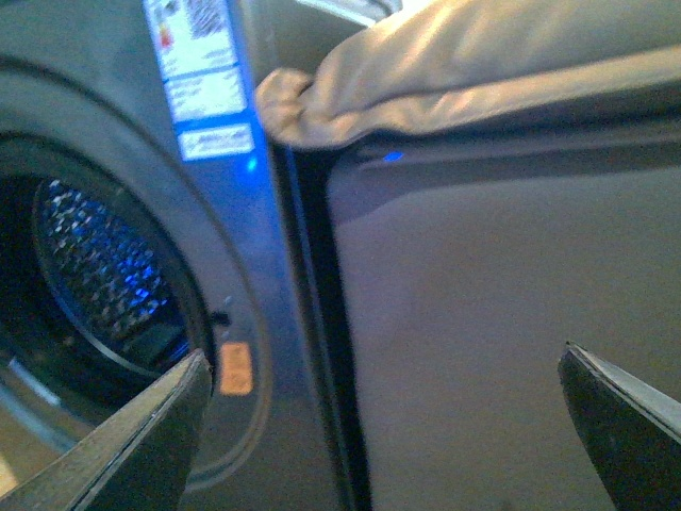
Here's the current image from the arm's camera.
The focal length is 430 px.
Relative to the camera, point (272,214) sits at a depth of 32.5 centimeters.
Weighing point (140,221) against the plain grey cabinet panel located at (499,320) for camera distance, the nearer is the plain grey cabinet panel located at (499,320).
In this image, the depth of point (500,350) is roughly 33.0 centimeters.
The depth of point (334,106) is 27.3 centimeters.
Looking at point (199,219) and point (140,405), the one further back is point (199,219).
The estimated distance from the plain grey cabinet panel located at (499,320) to point (334,106) is 19.6 centimeters.
